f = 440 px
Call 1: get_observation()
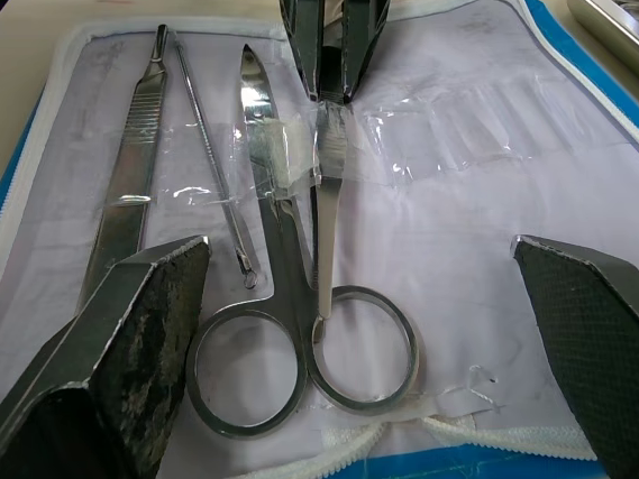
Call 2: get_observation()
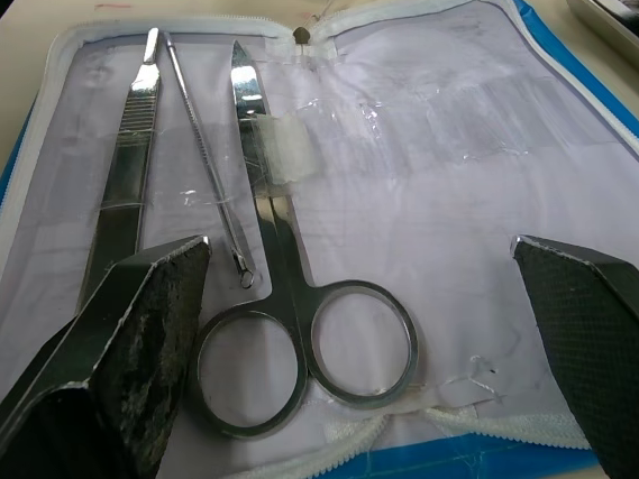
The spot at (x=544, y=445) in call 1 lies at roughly 0.080 meters from the camera.
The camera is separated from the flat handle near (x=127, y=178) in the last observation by 0.115 meters.
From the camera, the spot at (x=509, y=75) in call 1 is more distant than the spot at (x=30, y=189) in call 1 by 0.038 meters.
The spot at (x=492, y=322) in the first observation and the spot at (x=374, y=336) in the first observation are 0.026 meters apart.
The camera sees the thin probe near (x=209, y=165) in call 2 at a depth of 0.120 meters.
